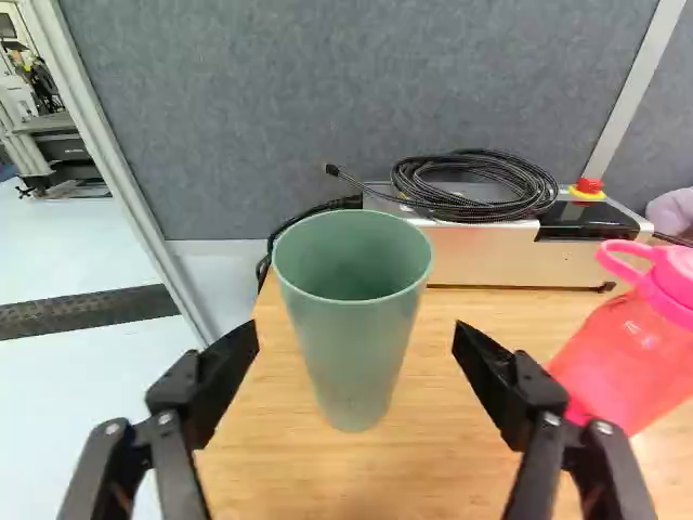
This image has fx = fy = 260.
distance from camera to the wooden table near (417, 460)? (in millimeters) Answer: 202
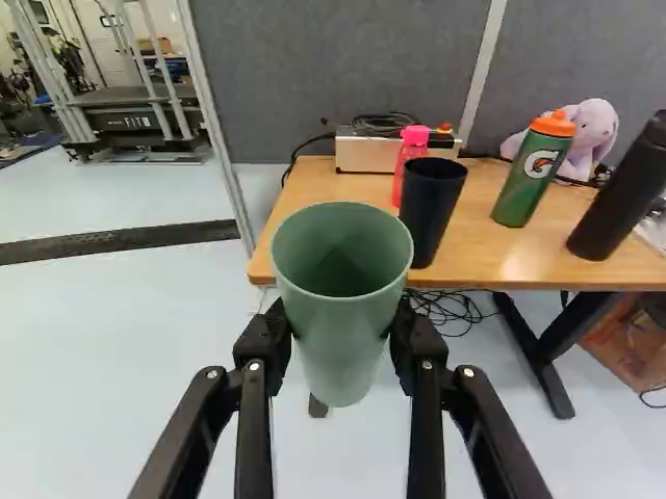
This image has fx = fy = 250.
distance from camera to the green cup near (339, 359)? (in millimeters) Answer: 152
